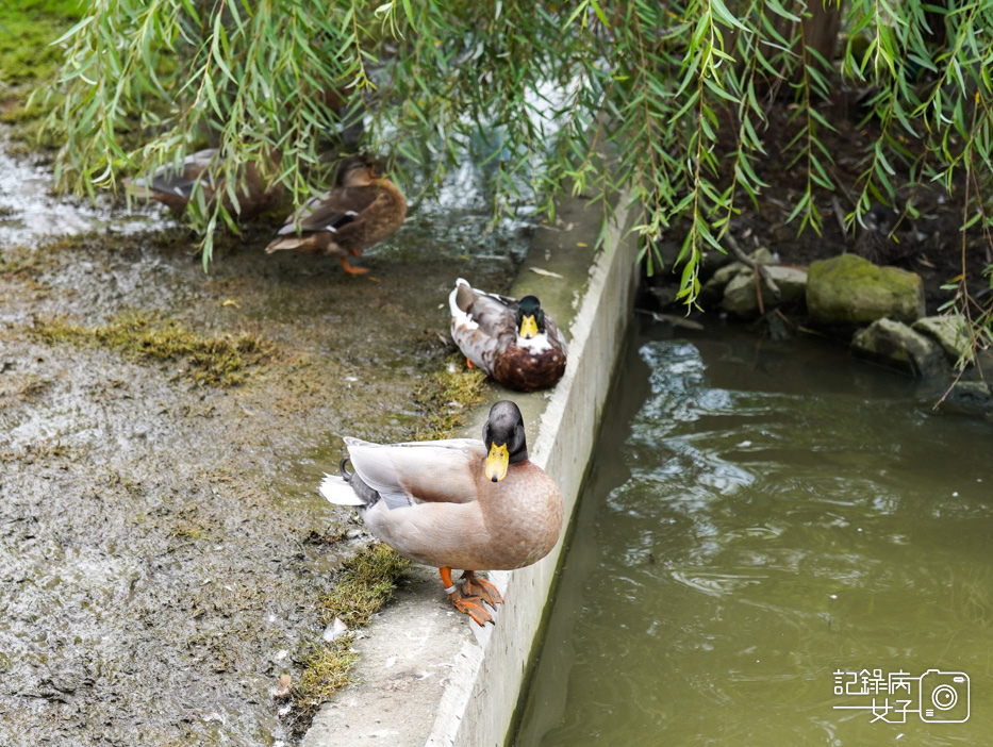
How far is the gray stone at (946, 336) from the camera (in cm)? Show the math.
Edge pixels: (919, 318), (971, 359)
Real size ~ 38.0 cm
Size in pixels = sqrt((971 - 919)**2 + (359 - 318)**2) = 66 px
Focal length ~ 1000 px
Depth = focal length * real size / size in pixels = 1000 * 38.0 / 66 = 575.8 cm
